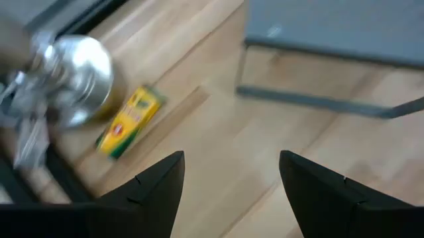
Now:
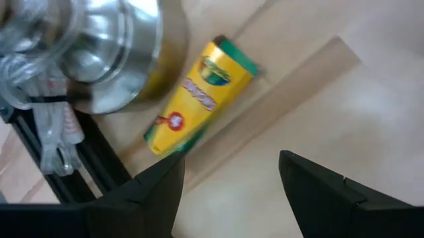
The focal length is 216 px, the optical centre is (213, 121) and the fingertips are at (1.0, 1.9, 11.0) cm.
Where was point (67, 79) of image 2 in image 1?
[47, 107]
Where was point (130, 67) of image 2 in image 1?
[89, 102]
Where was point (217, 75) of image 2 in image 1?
[142, 103]
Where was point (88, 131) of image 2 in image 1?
[51, 144]
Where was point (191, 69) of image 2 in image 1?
[128, 100]
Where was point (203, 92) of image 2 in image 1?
[134, 112]
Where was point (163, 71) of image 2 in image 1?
[111, 104]
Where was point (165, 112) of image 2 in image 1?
[111, 126]
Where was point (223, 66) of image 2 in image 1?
[146, 98]
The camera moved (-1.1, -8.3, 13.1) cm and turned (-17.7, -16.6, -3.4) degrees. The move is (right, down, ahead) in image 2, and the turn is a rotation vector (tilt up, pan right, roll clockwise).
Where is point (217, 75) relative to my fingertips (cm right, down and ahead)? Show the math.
In image 1: (142, 103)
Lens distortion: small
With the camera's turn undone = (142, 103) rotated by (17.7, 16.6, 3.4) degrees = (208, 32)
Parallax in y = 32 - 75 = -43 px
Pixels from centre = 32 - 121 = -89 px
Depth = (focal length * move down - pixels from centre * move ahead) / parallax = (216 * (-8.3) - (-89) * 13.1) / (-43) = (-1792.8 - (-1165.9)) / (-43) = -626.9 / (-43) = 14.6 cm
Right of the camera = (x - centre x) * depth / focal length = (217 - 213) * 14.6 / 216 = 0.3 cm
Down from the camera = (y - centre y) * depth / focal length = (75 - 121) * 14.6 / 216 = -3.1 cm
From the fingertips = (right, down, depth) - fingertips = (0.3, -3.1, 14.6) - (1.0, 1.9, 11.0) = (-0.7, -5.0, 3.6) cm
Between the fingers? no
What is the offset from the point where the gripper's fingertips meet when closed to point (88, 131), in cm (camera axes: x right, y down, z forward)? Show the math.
In image 1: (51, 144)
Lens distortion: small
With the camera's turn undone = (51, 144) rotated by (17.7, 16.6, 3.4) degrees = (132, 71)
Parallax in y = 71 - 131 = -60 px
Pixels from centre = 71 - 121 = -50 px
Depth = (focal length * move down - pixels from centre * move ahead) / parallax = (216 * (-8.3) - (-50) * 13.1) / (-60) = (-1792.8 - (-655)) / (-60) = -1137.8 / (-60) = 19.0 cm
Right of the camera ~ -11.2 cm
Down from the camera ~ 1.0 cm
From the fingertips = (right, down, depth) - fingertips = (-11.2, 1.0, 19.0) - (1.0, 1.9, 11.0) = (-12.2, -0.9, 8.0) cm
Between the fingers? no
